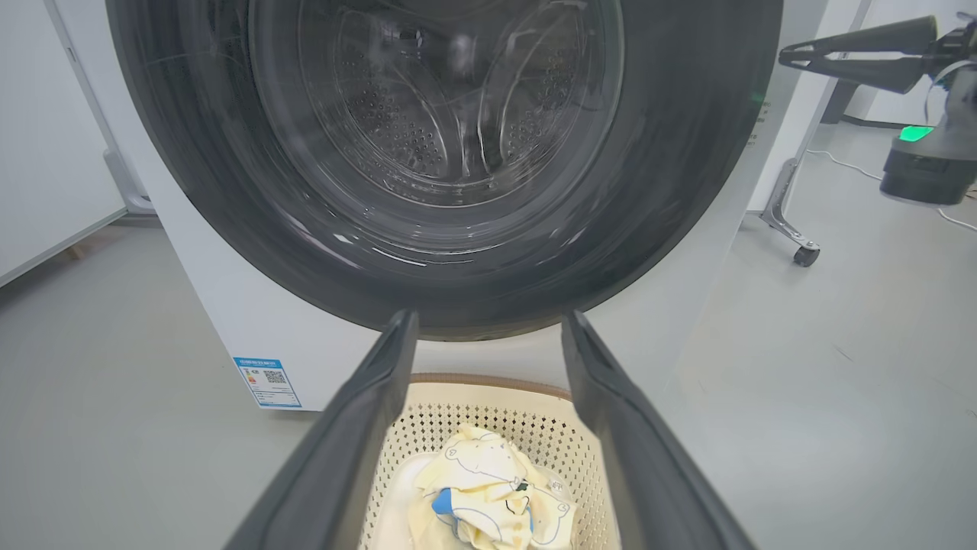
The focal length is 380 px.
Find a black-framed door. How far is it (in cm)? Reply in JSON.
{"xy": [672, 190], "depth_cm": 29.9}
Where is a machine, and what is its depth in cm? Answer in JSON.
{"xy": [213, 305], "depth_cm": 43.2}
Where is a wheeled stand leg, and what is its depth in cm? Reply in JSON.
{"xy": [789, 230], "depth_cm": 98.7}
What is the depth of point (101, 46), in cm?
27.4
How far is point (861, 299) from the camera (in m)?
0.835
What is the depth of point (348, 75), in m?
0.329
